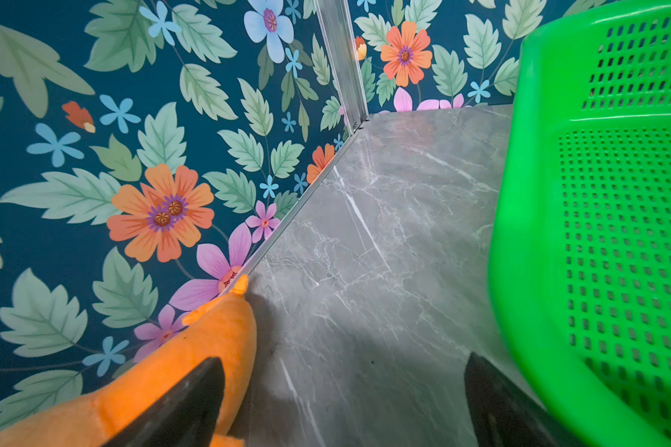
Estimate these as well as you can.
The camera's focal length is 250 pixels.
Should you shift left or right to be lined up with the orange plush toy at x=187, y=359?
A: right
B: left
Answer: B
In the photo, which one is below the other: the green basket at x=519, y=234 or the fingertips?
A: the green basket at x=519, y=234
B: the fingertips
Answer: B
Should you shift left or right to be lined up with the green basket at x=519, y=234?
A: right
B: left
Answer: A
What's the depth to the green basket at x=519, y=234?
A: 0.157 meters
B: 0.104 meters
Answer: B
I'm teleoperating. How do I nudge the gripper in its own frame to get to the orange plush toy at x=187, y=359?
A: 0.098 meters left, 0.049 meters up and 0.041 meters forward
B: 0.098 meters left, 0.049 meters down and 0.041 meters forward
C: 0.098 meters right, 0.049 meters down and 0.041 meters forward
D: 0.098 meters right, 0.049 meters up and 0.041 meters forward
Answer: B
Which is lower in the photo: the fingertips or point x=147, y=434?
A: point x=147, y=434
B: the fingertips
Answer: A
